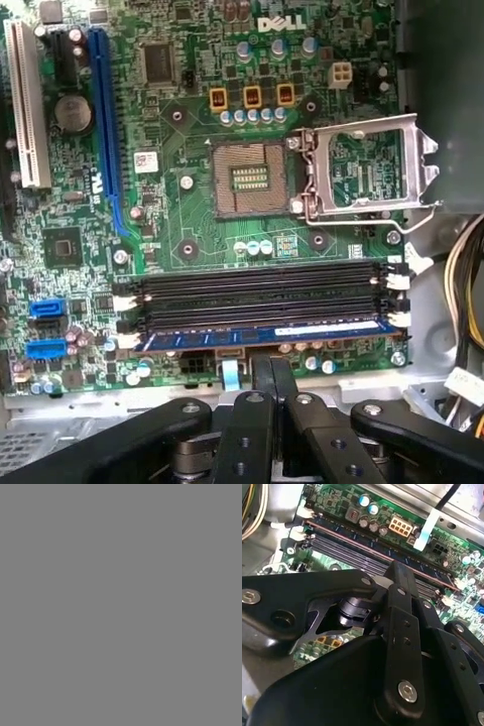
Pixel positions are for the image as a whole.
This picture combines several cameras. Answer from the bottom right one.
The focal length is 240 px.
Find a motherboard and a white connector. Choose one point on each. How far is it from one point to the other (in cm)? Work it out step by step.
Motherboard: at (470, 567), depth: about 23.2 cm
White connector: at (401, 530), depth: about 20.8 cm
Offset across the image: about 7.5 cm
Depth offset = 23.2 - 20.8 = 2.4 cm
Total distance = sqrt(offset across the image^2 + depth offset^2) = sqrt(7.5^2 + 2.4^2) = 7.9 cm
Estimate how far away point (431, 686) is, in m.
0.076
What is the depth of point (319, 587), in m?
0.090
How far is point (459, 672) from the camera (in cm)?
7.7
